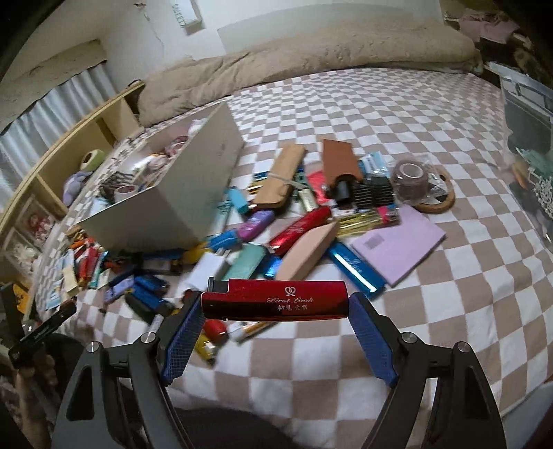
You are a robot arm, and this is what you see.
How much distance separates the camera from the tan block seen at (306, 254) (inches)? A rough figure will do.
8
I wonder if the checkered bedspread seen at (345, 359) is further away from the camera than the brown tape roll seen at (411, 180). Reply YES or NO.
NO.
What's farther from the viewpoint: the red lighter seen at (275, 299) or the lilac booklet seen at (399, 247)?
lilac booklet
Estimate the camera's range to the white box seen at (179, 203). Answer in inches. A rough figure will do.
9
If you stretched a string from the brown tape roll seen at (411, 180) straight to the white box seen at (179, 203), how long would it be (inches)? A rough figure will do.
11
